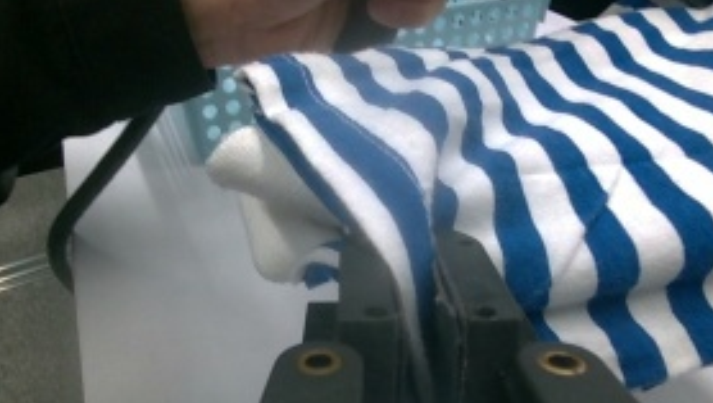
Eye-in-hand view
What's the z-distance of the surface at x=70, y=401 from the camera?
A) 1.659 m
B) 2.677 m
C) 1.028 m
C)
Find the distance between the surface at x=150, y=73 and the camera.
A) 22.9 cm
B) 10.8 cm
A)
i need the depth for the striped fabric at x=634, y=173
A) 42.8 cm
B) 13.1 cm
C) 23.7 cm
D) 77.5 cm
B)
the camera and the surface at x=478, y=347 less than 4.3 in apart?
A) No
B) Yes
B)
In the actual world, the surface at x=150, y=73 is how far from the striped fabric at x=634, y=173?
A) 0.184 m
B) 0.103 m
A)
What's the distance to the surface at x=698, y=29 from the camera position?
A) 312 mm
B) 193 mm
B)
